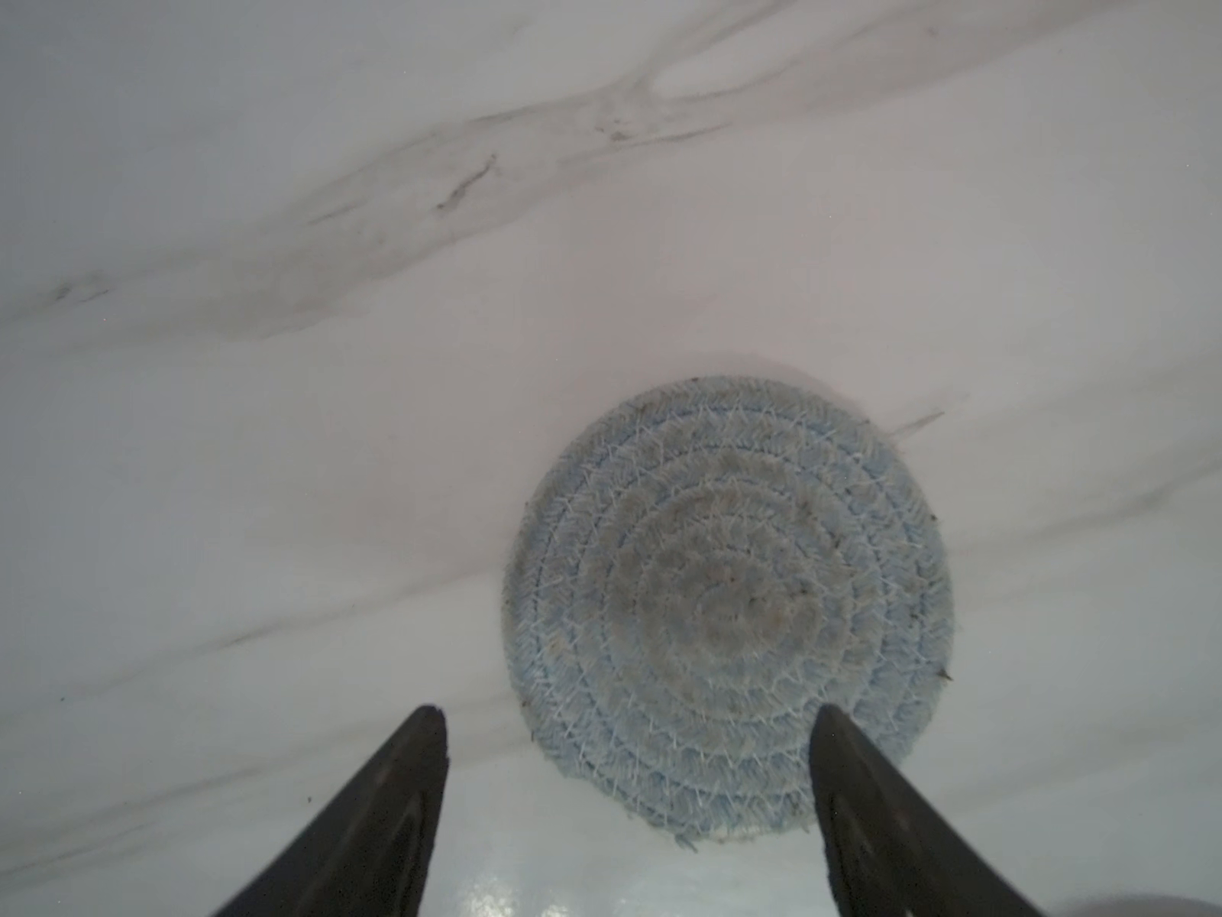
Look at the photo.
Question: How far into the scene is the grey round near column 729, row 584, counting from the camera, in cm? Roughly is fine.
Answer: 13 cm.

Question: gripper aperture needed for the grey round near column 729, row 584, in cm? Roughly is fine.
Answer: 11 cm.

